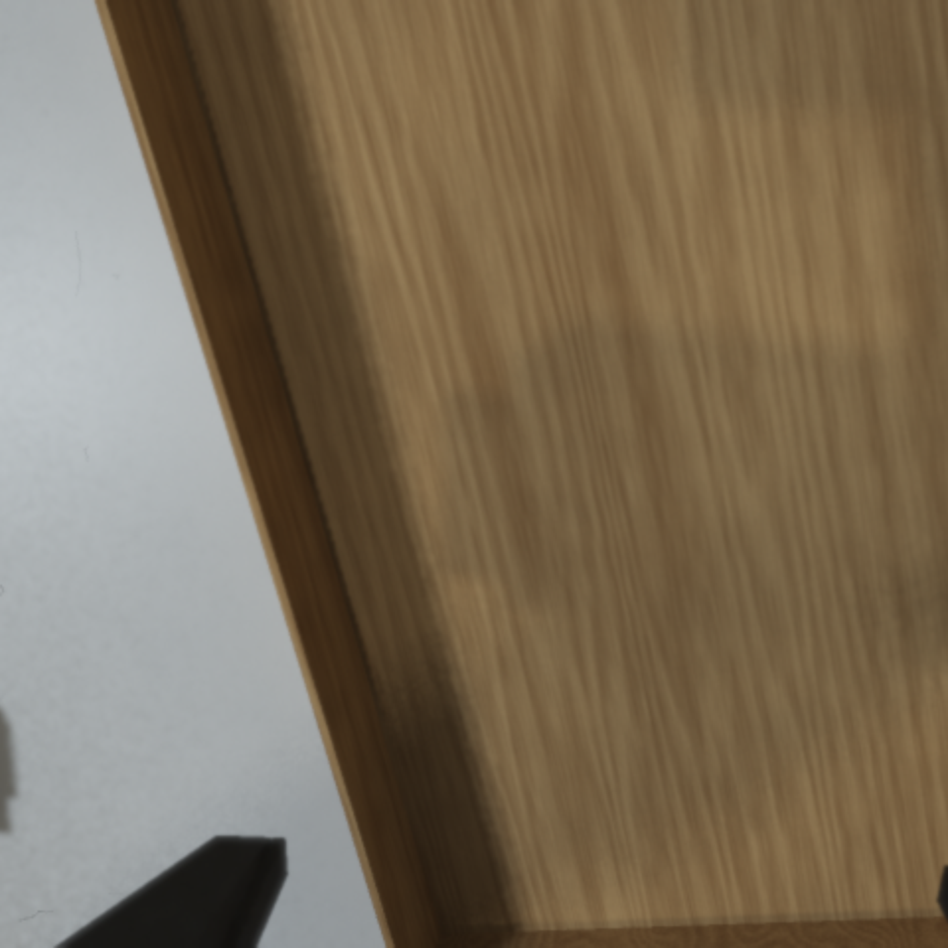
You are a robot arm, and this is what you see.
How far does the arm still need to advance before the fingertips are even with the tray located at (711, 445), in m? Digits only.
0.073

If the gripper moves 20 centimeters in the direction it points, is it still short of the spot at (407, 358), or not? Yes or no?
No

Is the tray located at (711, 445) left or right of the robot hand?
right

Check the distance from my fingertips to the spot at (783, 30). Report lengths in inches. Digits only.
5.5

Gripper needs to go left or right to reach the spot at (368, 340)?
left

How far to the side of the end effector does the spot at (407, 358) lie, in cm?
left: 4.0

